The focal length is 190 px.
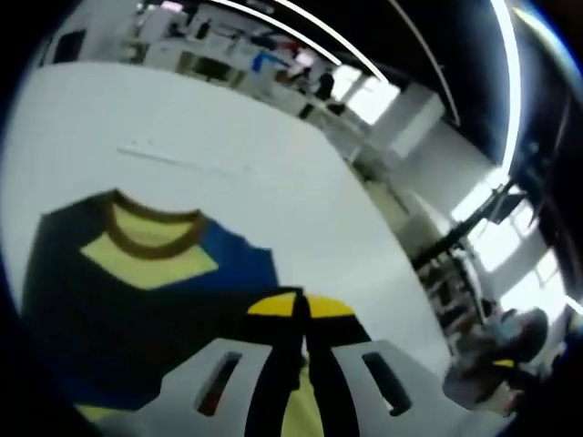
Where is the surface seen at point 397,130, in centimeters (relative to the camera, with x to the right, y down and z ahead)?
(202.1, -169.1, 336.0)

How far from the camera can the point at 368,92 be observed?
14.375 feet

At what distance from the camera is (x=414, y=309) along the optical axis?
0.37m

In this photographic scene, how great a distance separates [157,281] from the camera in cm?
14.6

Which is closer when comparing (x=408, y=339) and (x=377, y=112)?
(x=408, y=339)

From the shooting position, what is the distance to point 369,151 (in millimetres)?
3053

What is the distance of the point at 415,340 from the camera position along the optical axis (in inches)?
11.69

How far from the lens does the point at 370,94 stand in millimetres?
4344

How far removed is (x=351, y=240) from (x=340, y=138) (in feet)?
6.74

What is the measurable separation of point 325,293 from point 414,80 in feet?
16.00

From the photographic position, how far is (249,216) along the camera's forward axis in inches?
11.40

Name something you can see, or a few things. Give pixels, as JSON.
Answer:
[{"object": "garment", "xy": [137, 309]}]

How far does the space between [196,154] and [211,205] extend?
123 millimetres

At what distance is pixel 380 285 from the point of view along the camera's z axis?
1.181 ft

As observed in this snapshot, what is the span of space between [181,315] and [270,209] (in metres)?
0.22

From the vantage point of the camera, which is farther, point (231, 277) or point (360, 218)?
point (360, 218)

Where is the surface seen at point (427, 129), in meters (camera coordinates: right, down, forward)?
(2.876, -1.865, 3.350)

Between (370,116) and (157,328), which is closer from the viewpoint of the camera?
(157,328)
